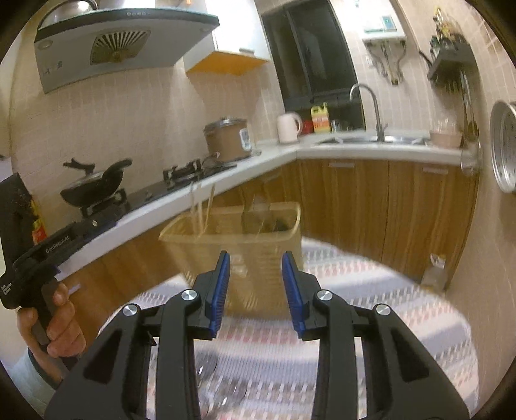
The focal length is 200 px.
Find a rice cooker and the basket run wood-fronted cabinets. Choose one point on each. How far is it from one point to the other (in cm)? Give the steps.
Rice cooker: pixel (229, 139), depth ≈ 104.2 cm
Basket run wood-fronted cabinets: pixel (355, 200), depth ≈ 97.2 cm
Difference across the image ≈ 75.8 cm
Depth difference = 104.2 - 97.2 = 7.0 cm
Distance = √(difference across the image² + depth difference²) = √(75.8² + 7.0²) = 76.1 cm
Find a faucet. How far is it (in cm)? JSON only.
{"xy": [377, 112], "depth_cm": 99.4}
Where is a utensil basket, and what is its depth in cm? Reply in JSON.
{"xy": [268, 255], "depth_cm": 21.0}
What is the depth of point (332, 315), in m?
0.066
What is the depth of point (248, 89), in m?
1.434
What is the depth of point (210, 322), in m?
0.069
